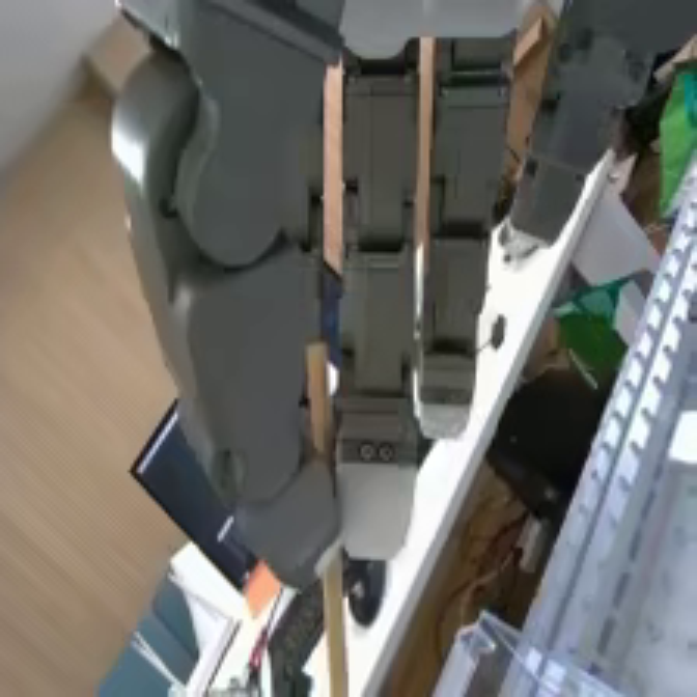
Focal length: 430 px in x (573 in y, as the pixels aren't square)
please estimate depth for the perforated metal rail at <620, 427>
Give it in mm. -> 368
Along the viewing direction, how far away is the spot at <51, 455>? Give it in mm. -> 2182
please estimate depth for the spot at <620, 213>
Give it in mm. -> 848
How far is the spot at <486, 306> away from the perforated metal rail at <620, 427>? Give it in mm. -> 547
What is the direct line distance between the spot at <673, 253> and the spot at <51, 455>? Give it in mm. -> 2621
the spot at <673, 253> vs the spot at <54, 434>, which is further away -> spot at <54, 434>
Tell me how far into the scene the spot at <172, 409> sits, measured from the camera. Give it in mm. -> 909
